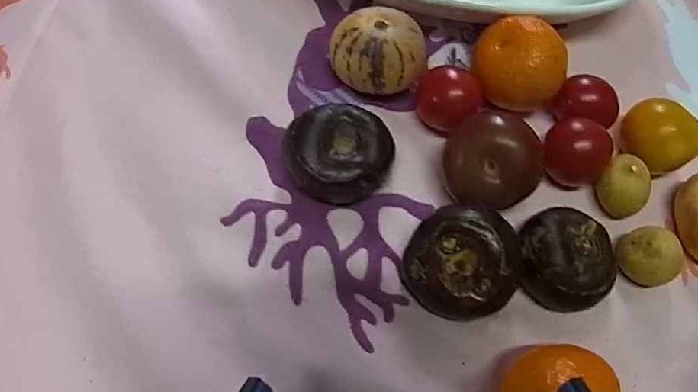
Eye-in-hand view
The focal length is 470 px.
To fit around the dark purple fruit located at x=338, y=152, the fingers should spread 4.2 cm.
